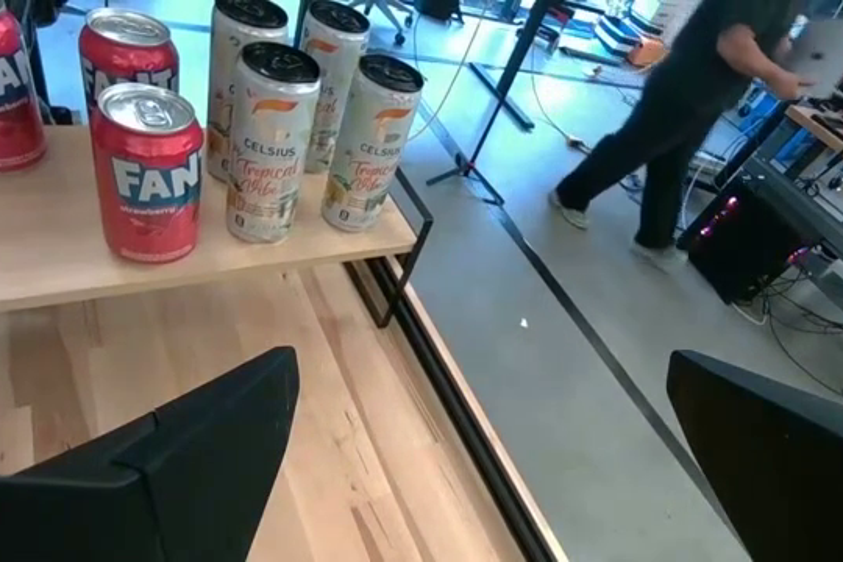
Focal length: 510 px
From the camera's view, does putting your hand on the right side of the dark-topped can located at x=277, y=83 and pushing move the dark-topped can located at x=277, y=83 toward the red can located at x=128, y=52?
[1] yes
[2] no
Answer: 1
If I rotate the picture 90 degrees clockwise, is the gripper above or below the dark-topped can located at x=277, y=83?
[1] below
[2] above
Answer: 1
